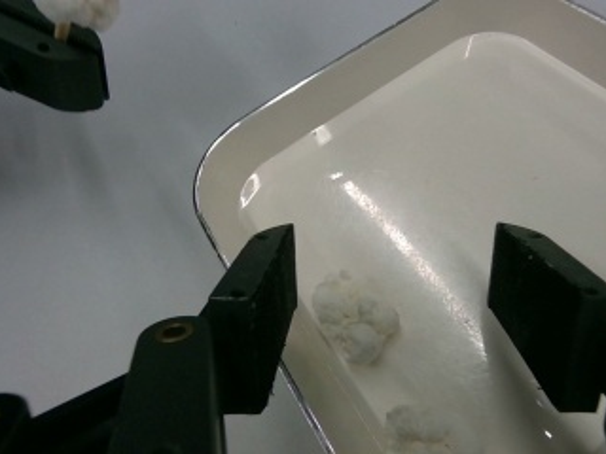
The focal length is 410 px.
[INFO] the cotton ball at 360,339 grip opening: 1.1 centimeters
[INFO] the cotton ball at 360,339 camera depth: 11.0 centimeters
